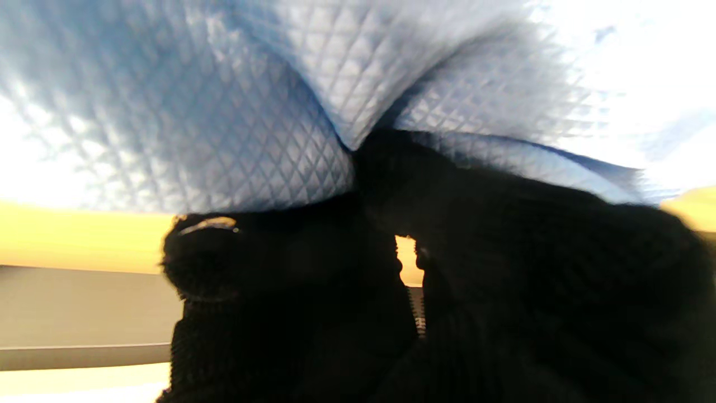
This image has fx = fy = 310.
1. how far the spot at pixel x=75, y=365 from the spot at pixel x=79, y=361
(in cm)
0.6cm.
2. How far is the spot at pixel x=75, y=365 from where the picture was taken?
1. 59.9cm 2. 42.0cm
2
3. how far between the spot at pixel x=22, y=311 and the spot at pixel x=39, y=341
1. 10.9cm 2. 5.2cm
2
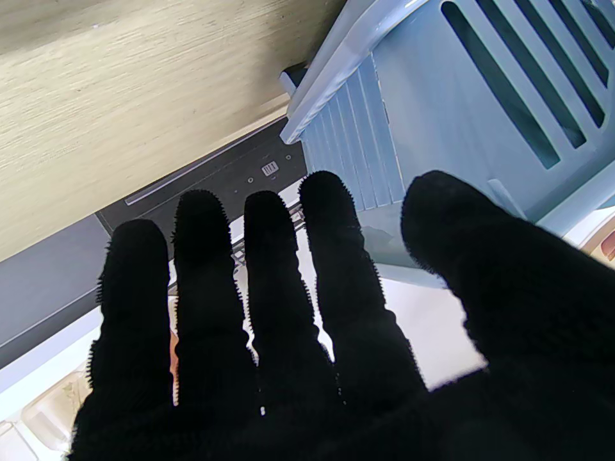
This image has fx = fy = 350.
4. how far the spot at pixel x=396, y=182 from the spot at pixel x=97, y=128
1. 21.8cm 2. 13.7cm 3. 8.6cm
1
5. How far is the spot at pixel x=396, y=182 from where the picture was taken?
1. 22.5cm 2. 15.9cm 3. 31.8cm
1
6. how far between the spot at pixel x=152, y=147 and the spot at pixel x=342, y=109
1. 9.7cm 2. 20.1cm 3. 41.7cm 4. 86.5cm
2
